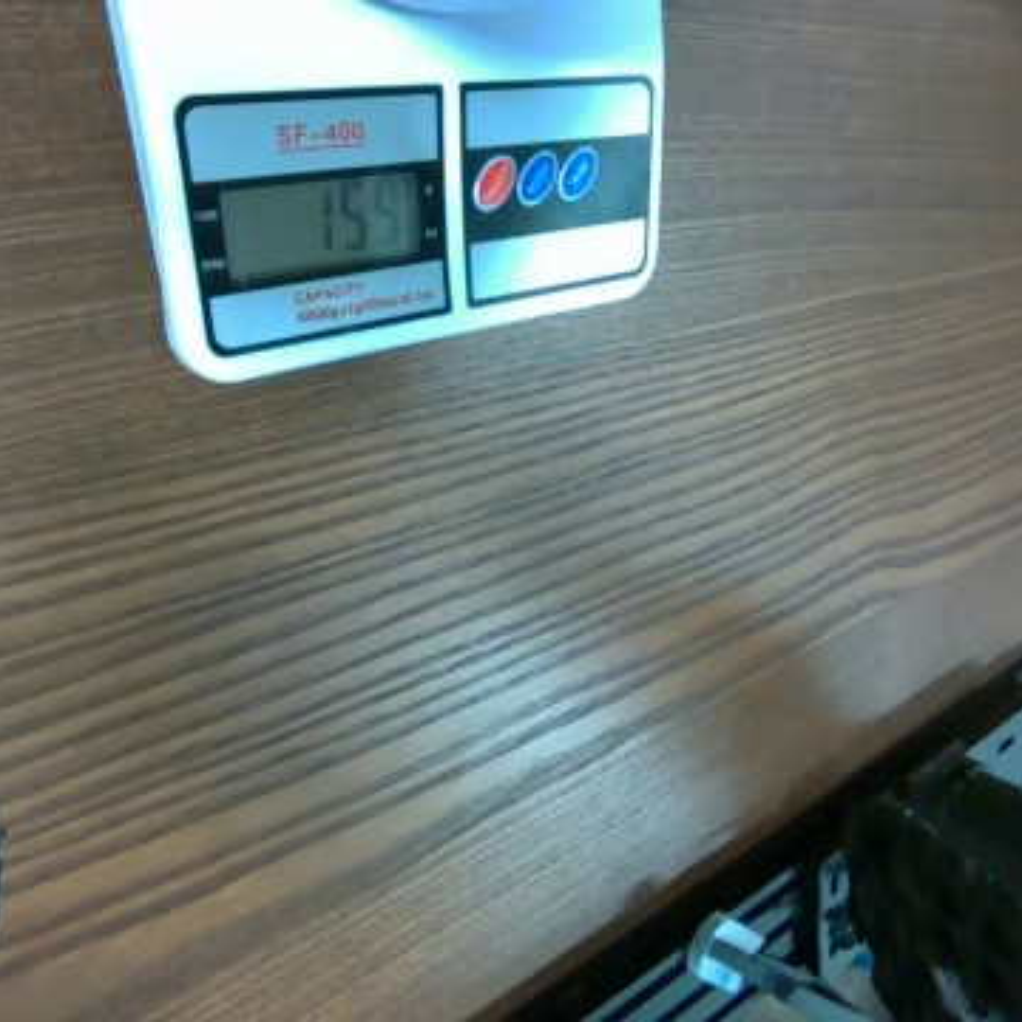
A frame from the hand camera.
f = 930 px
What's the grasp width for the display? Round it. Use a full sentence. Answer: The display has a width of 2 centimetres.
